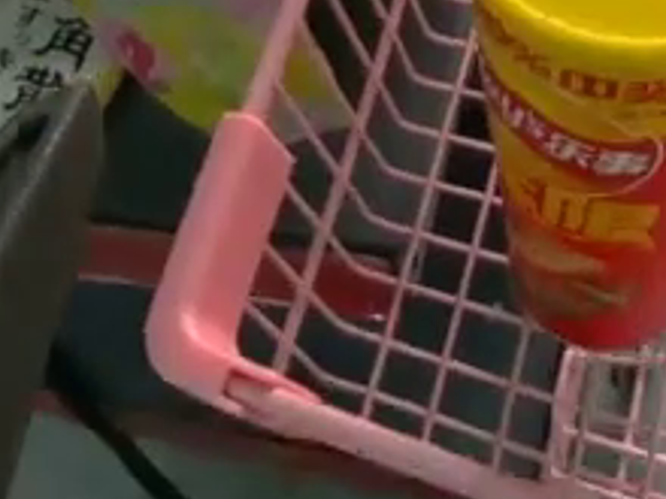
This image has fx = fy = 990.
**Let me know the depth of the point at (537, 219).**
249 mm.

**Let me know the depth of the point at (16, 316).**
97 mm.

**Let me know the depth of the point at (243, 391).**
247 mm.

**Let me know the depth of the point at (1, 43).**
607 mm.

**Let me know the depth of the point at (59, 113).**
109 mm.

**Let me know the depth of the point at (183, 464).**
1103 mm.

